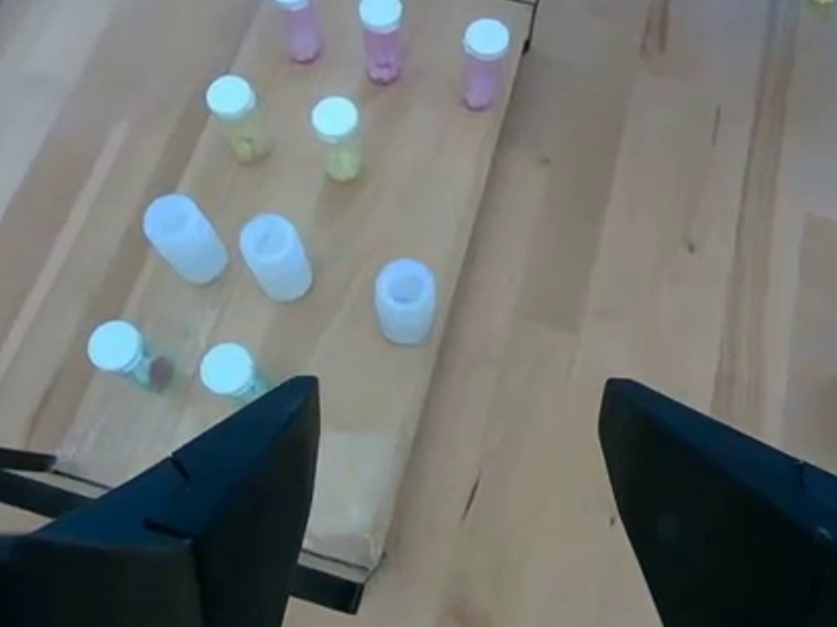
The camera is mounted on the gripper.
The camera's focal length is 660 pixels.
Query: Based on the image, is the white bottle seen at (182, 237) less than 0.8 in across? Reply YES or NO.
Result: NO
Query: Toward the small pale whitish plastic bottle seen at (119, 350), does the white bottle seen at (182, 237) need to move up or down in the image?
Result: Down
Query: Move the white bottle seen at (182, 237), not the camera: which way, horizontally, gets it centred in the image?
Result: Right
